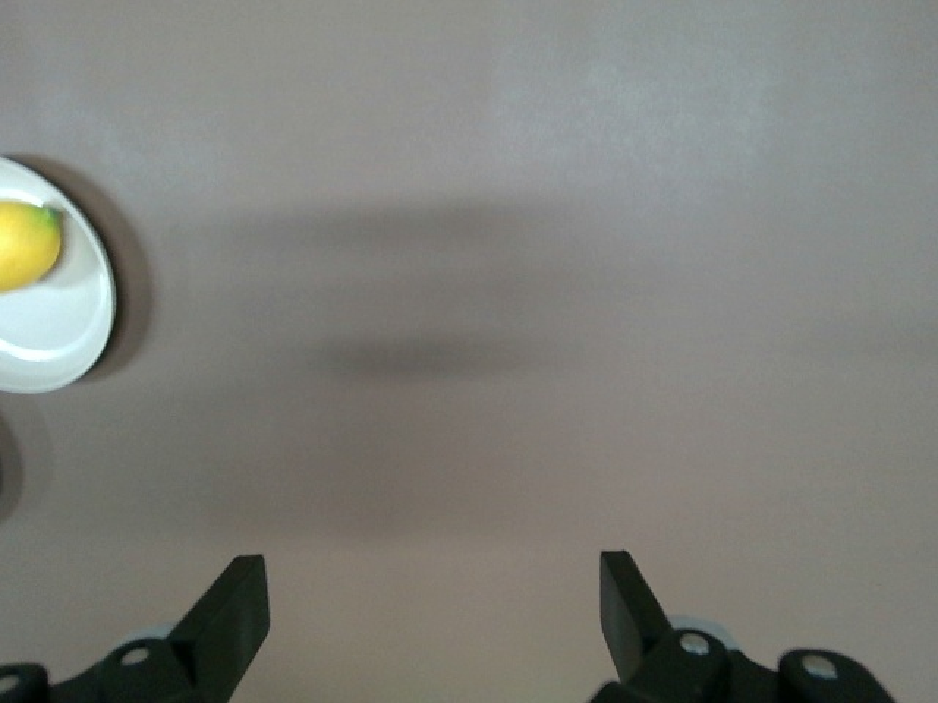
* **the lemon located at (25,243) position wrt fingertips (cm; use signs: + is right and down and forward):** [-33, -11, +28]
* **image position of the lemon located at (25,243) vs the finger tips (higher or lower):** higher
